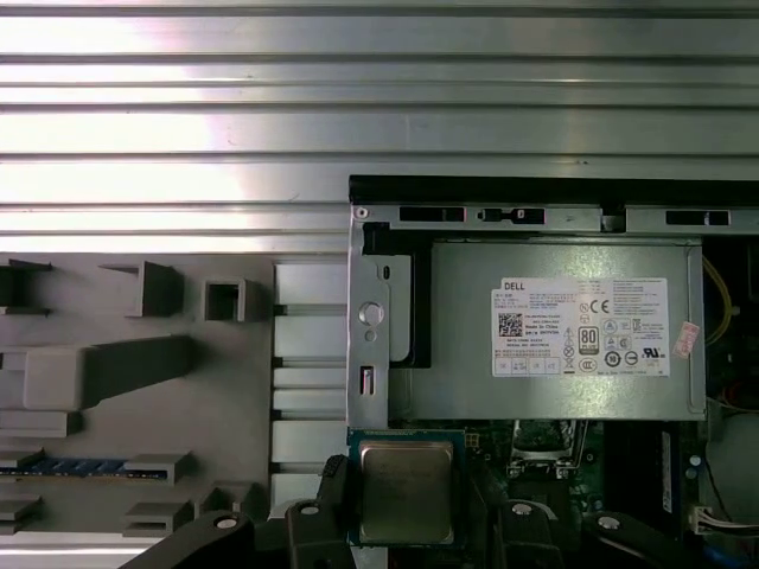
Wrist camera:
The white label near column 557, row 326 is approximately 40 mm in width.
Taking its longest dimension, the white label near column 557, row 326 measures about 77 mm.
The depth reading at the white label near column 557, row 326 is 202 mm.
